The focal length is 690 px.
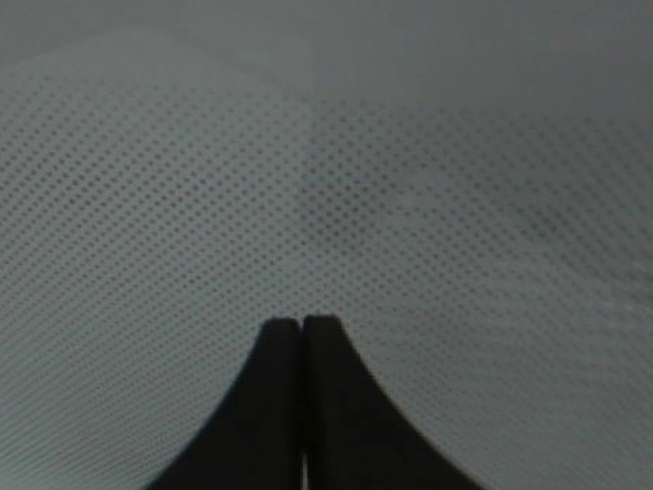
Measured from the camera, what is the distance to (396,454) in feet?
0.257

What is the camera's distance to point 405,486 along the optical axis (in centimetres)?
7.2

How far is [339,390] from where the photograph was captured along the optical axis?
9.3cm

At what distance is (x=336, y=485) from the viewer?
0.072 metres

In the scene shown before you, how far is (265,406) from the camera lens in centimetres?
8.9

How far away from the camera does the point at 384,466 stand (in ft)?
0.249

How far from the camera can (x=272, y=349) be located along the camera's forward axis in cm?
10.4

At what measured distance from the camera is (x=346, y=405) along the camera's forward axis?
0.089 meters

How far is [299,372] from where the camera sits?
100mm
